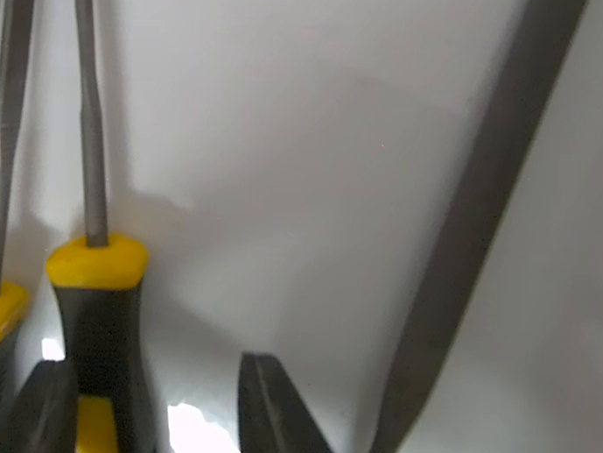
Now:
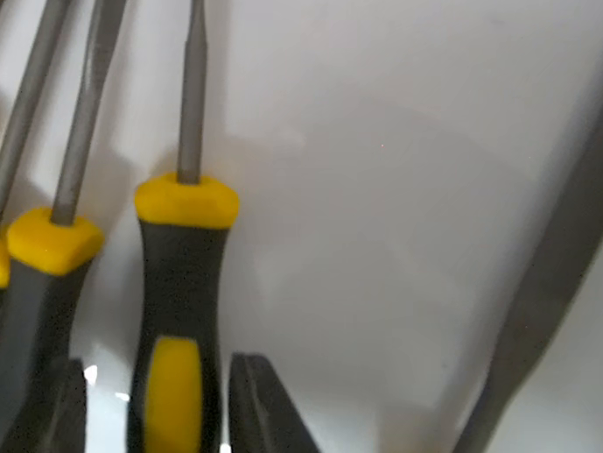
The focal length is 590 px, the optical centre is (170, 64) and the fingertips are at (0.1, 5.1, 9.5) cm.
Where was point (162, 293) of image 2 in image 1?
[79, 355]
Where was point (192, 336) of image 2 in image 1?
[107, 394]
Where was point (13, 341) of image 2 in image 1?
out of view
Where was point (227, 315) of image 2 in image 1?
[148, 369]
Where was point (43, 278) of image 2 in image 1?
out of view
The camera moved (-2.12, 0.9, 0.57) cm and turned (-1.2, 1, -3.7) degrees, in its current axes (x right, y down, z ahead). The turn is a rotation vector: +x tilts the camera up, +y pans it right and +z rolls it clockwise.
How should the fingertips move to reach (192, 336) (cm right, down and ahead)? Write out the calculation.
Match in image 1: (107, 394)
Lens distortion: small
With the camera's turn undone = (107, 394) rotated by (1.2, -1, 3.7) degrees = (77, 374)
Shift in x = 77 - 192 = -115 px
Pixels from centre = 77 - 170 = -93 px
Depth = (focal length × move right - pixels from centre × move ahead) / shift = (590 × (-2.12) - (-93) × 0.57) / (-115) = (-1250.8 - (-53.01)) / (-115) = -1197.79 / (-115) = 10.4 cm
Right of the camera ≈ 0.4 cm
Down from the camera ≈ 4.5 cm
From the fingertips = (right, down, depth) - fingertips = (0.4, 4.5, 10.4) - (0.1, 5.1, 9.5) = (0.3, -0.6, 0.9) cm
Would the fingertips close on that exact spot? maybe
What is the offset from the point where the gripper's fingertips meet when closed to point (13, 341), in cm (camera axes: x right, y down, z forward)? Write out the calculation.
Match in image 1: out of view, so can't triangulate
Depth ≈ 9.8 cm
Right of the camera ≈ -2.6 cm
Down from the camera ≈ 4.3 cm
From the fingertips = (right, down, depth) - fingertips = (-2.6, 4.3, 9.8) - (0.1, 5.1, 9.5) = (-2.7, -0.8, 0.3) cm
Would the fingertips close on that exact spot? maybe
